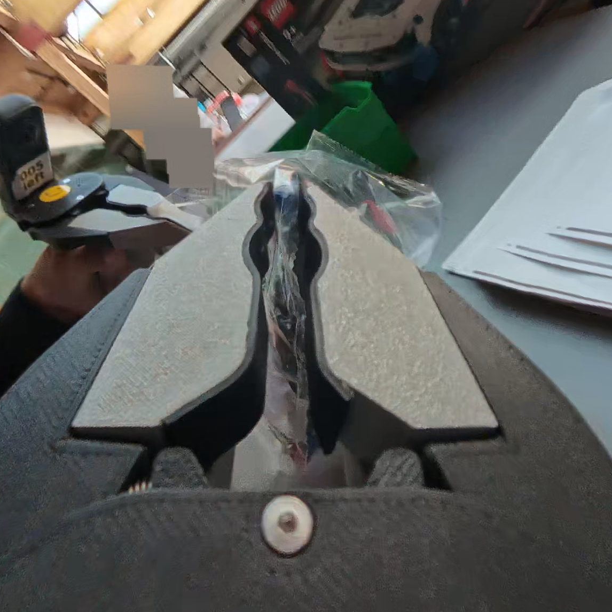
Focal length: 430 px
Question: Please tell me the depth of pixel (437,293) as seen from the camera. Report lengths in m. Return JSON.
Answer: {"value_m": 0.092}

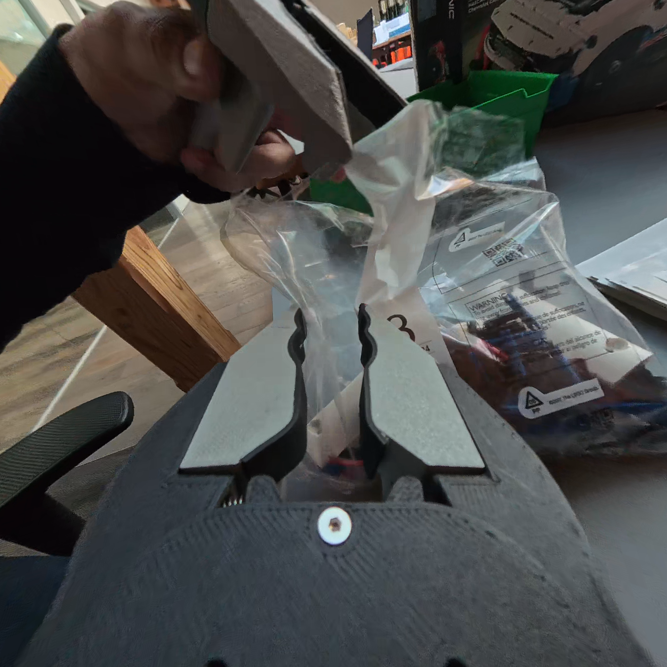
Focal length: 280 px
Question: Please tell me the depth of pixel (404,591) as seen from the camera. Report lengths in m. Return JSON.
Answer: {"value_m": 0.042}

